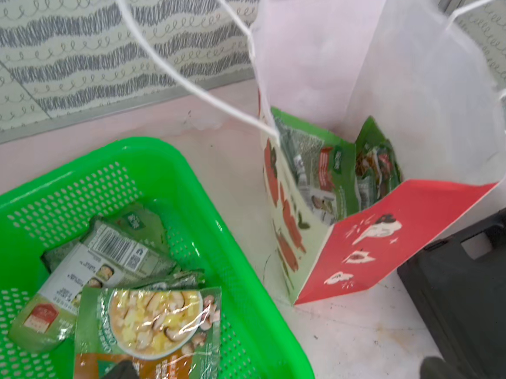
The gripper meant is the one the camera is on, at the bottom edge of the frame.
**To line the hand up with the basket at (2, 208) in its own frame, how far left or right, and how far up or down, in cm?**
left: 30.3 centimeters, down: 5.5 centimeters

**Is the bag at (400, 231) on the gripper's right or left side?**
right

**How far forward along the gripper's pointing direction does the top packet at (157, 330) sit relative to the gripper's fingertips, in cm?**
17.2 centimeters

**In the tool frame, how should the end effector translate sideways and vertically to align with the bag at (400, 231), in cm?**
right: 9.6 centimeters, down: 3.0 centimeters

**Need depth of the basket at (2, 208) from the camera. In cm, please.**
32.0 centimeters

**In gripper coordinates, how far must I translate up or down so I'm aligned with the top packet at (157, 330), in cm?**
down: 17.2 centimeters

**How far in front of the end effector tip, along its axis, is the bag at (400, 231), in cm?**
13.6 centimeters

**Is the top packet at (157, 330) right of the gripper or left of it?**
left

